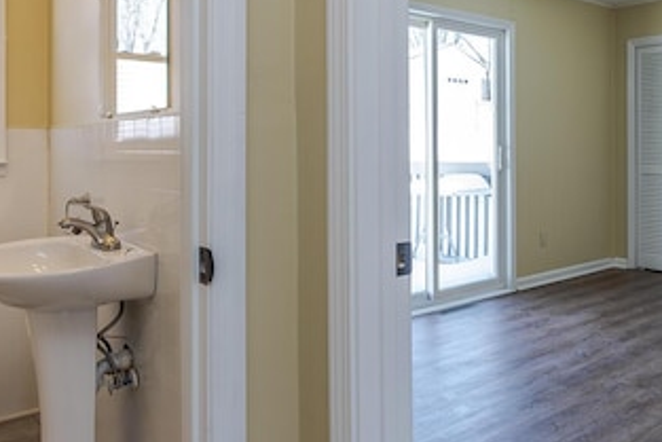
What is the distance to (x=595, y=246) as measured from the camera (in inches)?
220

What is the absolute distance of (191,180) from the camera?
1127 millimetres

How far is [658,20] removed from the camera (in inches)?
204

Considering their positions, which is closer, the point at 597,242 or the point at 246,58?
the point at 246,58

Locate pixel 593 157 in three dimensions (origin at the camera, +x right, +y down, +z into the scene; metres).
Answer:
(2.45, -0.60, 5.49)

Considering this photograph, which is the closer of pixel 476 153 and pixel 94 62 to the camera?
pixel 94 62

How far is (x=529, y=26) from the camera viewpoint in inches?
190

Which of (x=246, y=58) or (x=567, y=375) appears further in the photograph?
(x=567, y=375)

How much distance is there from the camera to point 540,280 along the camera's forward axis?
5.06 m

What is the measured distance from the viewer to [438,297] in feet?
14.6

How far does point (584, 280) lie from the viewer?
17.1 ft

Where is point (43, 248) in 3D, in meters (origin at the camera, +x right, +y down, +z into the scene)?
(-0.91, 0.08, 2.07)

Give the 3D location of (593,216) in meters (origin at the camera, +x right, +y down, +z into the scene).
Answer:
(2.45, -0.05, 5.52)

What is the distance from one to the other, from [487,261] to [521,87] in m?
1.43

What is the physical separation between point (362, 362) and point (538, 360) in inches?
103

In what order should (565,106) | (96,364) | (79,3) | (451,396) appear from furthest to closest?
(565,106) > (451,396) > (79,3) > (96,364)

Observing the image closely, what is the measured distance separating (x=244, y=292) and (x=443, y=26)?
12.1ft

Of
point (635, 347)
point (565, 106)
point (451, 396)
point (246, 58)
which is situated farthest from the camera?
point (565, 106)

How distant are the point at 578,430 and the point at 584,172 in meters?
3.42

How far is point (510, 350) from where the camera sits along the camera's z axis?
11.6ft

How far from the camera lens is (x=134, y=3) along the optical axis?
1866 mm

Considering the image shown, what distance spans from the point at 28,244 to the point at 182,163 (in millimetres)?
1156

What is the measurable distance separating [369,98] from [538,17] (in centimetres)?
449
